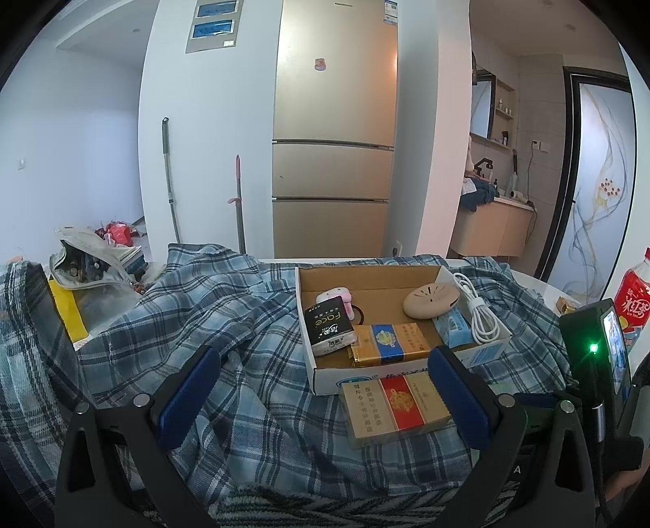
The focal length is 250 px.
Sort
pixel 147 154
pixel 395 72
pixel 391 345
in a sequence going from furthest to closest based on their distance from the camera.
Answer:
pixel 147 154 → pixel 395 72 → pixel 391 345

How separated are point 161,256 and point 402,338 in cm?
179.6

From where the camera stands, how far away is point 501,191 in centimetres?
162.7

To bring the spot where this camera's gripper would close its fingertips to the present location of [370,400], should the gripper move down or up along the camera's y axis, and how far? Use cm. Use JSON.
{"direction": "down", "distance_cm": 6.8}

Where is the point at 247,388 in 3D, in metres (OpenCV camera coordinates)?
(-0.065, 0.096, 0.187)

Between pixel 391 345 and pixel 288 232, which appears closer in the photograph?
pixel 391 345

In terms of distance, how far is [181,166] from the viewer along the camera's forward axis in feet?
4.17

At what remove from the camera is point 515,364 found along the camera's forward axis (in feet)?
0.78

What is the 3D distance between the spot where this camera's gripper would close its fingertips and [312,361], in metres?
0.07

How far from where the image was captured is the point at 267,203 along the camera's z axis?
150.0 cm

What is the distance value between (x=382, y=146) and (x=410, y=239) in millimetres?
610

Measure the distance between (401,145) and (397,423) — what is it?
5.168 ft

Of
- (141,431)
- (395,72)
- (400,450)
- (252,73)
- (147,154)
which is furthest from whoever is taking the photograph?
(147,154)

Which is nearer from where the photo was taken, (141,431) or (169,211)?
(141,431)

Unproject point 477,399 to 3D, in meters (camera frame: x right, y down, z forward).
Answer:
(0.050, 0.041, 0.063)

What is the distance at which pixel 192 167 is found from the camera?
1.29m

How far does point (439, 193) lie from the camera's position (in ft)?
3.92

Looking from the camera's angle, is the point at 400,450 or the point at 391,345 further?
the point at 391,345

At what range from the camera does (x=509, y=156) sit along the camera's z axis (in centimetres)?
153.8

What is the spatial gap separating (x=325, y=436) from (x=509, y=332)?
9.37 inches

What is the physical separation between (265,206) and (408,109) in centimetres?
109.4

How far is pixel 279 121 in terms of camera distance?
85.5 cm

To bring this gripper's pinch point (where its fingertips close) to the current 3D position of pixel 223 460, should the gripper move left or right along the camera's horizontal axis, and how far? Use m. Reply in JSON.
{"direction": "left", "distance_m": 0.073}

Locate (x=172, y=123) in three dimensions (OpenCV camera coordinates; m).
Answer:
(-0.941, -0.929, 1.119)

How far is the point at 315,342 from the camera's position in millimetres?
242

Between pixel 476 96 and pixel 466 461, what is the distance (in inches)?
90.73

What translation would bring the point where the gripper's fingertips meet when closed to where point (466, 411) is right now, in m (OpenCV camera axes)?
(0.049, 0.012, -0.065)
